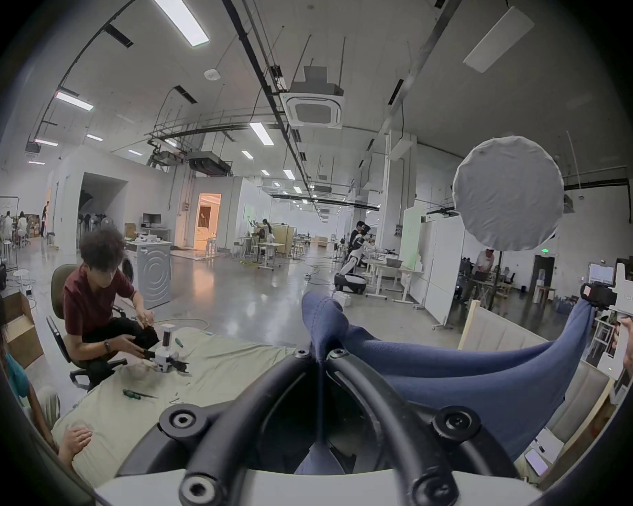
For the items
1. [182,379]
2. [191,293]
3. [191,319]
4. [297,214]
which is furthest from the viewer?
[297,214]

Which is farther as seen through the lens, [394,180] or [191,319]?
[394,180]

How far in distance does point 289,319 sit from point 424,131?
21.581ft

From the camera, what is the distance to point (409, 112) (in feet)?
13.795

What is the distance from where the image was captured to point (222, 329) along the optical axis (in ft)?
6.402

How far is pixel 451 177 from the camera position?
5.924 meters

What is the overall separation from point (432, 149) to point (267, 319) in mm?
7607

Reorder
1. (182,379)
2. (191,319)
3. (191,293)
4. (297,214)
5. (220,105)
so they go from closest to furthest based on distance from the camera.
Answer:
(182,379) < (191,319) < (191,293) < (220,105) < (297,214)

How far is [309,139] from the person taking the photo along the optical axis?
6.814m

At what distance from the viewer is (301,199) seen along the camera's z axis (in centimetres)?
715.6

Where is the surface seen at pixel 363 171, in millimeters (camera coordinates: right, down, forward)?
(1848, -3249, 7248)

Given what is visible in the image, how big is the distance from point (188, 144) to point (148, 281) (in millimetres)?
6177

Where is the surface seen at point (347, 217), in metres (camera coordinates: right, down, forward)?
(1.168, -1.343, 7.311)

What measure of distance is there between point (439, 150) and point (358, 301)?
21.308ft

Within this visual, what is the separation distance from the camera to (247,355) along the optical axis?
0.919 metres

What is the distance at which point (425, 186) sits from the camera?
585.2cm

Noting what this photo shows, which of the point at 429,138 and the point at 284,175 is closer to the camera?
the point at 429,138

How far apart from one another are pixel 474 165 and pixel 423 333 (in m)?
2.339

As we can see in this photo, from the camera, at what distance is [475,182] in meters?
0.900

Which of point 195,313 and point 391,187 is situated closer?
point 195,313

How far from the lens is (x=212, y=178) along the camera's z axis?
21.013ft

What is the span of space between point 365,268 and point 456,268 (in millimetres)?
2917

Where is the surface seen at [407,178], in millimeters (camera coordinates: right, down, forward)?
(2978, -2458, 5674)
